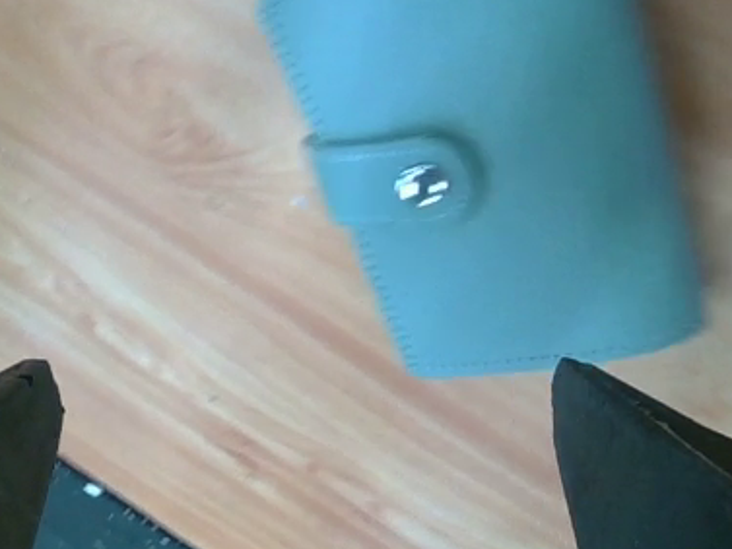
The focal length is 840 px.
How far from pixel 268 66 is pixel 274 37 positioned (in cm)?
2.6

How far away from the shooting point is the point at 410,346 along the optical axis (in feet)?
0.707

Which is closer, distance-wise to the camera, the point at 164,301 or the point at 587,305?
the point at 587,305

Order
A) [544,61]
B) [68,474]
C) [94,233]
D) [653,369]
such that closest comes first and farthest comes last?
[544,61], [653,369], [94,233], [68,474]

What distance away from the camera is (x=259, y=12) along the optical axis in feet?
0.626

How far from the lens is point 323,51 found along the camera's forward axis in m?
0.185

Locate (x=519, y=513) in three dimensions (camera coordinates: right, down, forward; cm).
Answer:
(4.5, 7.1, 25.2)

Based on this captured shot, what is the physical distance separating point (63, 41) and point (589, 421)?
184mm

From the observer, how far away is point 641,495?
0.108 metres

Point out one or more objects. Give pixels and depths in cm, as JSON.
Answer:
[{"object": "card holder", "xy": [519, 51], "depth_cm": 17.2}]

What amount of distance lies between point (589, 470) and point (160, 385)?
18.9 cm

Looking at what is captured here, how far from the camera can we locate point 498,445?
9.58 inches

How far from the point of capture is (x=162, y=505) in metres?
0.315

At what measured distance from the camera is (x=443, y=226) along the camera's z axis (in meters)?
0.193

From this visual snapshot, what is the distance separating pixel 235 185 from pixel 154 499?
14.5 cm

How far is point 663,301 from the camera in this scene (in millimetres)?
188

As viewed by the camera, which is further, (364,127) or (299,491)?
(299,491)

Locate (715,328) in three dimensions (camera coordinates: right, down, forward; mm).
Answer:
(83, 13, 204)
